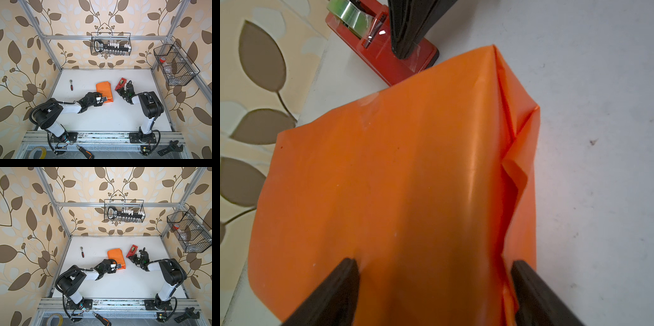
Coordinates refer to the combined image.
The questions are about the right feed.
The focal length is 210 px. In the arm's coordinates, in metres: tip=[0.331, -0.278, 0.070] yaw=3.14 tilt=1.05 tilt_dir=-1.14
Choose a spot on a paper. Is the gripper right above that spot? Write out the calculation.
Paper: at (412, 177)
Going straight down, the gripper lands at: (434, 276)
Offset right in the picture ≈ 0.003 m
Offset up in the picture ≈ 0.037 m
Picture right, in the arm's axes = (cos(yaw), sin(yaw)) = (cos(3.14), sin(3.14)) = (-1.000, 0.002)
Picture up, in the arm's axes = (-sin(yaw), cos(yaw)) = (-0.002, -1.000)
Move = offset right × picture right + offset up × picture up = 0.003 × (-1.000, 0.002) + 0.037 × (-0.002, -1.000) = (-0.003, -0.037) m
New position = tip + move = (0.331, -0.278) + (-0.003, -0.037) = (0.328, -0.315) m
Length of the move = √((-0.003)² + (-0.037)²) = 0.037 m
Lined up (within 0.02 m)? 0.037 ≥ 0.02, so no
